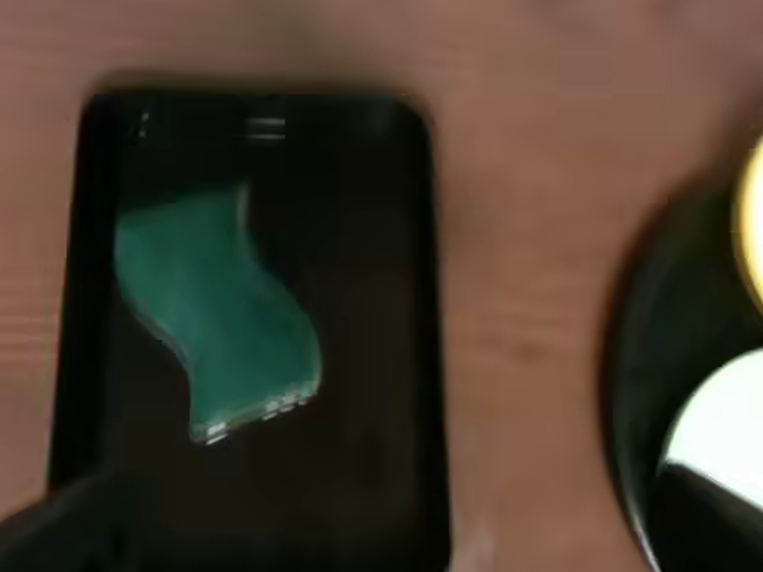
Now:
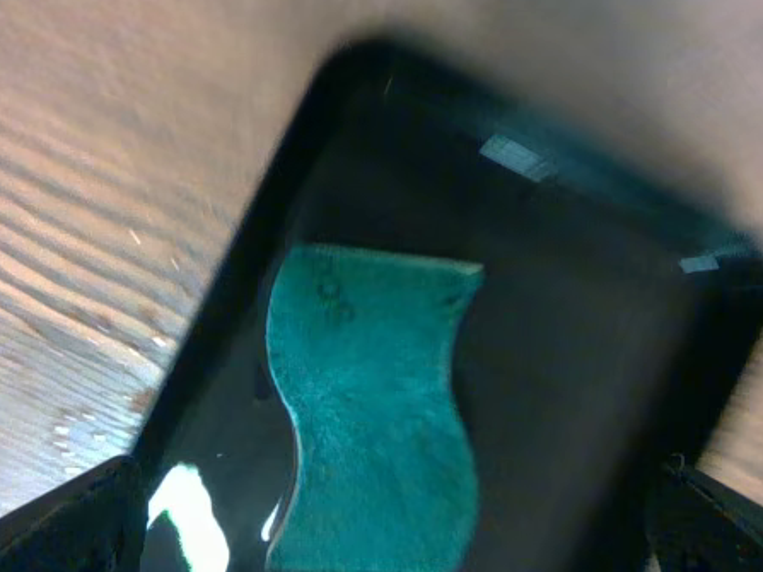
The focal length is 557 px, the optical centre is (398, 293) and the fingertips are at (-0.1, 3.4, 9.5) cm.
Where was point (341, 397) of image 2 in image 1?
[191, 304]
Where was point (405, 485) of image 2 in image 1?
[258, 340]
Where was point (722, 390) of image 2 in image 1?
[428, 187]
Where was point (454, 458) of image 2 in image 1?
[286, 307]
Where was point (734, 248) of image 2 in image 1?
[391, 106]
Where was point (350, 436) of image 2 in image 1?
[208, 325]
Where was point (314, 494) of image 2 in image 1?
[201, 373]
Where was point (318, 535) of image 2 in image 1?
[217, 399]
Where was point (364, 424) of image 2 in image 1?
[214, 313]
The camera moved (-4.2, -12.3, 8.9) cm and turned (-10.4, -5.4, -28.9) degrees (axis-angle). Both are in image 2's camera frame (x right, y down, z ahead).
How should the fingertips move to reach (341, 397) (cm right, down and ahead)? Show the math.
Same point in image 1: (191, 304)
Lens distortion: small
With the camera's turn undone = (191, 304) rotated by (10.4, 5.4, 28.9) degrees = (287, 118)
Parallax in y = 118 - 397 = -279 px
Pixels from centre = 118 - 293 = -175 px
Depth = (focal length * move down - pixels from centre * move ahead) / parallax = (557 * (-12.3) - (-175) * 8.9) / (-279) = (-6851.1 - (-1557.5)) / (-279) = -5293.6 / (-279) = 19.0 cm
Right of the camera = (x - centre x) * depth / focal length = (341 - 398) * 19.0 / 557 = -1.9 cm
Down from the camera = (y - centre y) * depth / focal length = (397 - 293) * 19.0 / 557 = 3.5 cm
Offset = (right, down, depth) - fingertips = (-1.9, 3.5, 19.0) - (-0.1, 3.4, 9.5) = (-1.8, 0.1, 9.5) cm
If I closed now, would that point be between the fingertips? no
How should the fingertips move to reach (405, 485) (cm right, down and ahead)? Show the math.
Same point in image 1: (258, 340)
Lens distortion: small
With the camera's turn undone = (258, 340) rotated by (10.4, 5.4, 28.9) degrees = (329, 183)
Parallax in y = 183 - 485 = -302 px
Pixels from centre = 183 - 293 = -110 px
Depth = (focal length * move down - pixels from centre * move ahead) / parallax = (557 * (-12.3) - (-110) * 8.9) / (-302) = (-6851.1 - (-979)) / (-302) = -5872.1 / (-302) = 19.4 cm
Right of the camera = (x - centre x) * depth / focal length = (405 - 398) * 19.4 / 557 = 0.2 cm
Down from the camera = (y - centre y) * depth / focal length = (485 - 293) * 19.4 / 557 = 6.7 cm
Offset = (right, down, depth) - fingertips = (0.2, 6.7, 19.4) - (-0.1, 3.4, 9.5) = (0.3, 3.3, 9.9) cm
If I closed now, would that point be between the fingertips? no
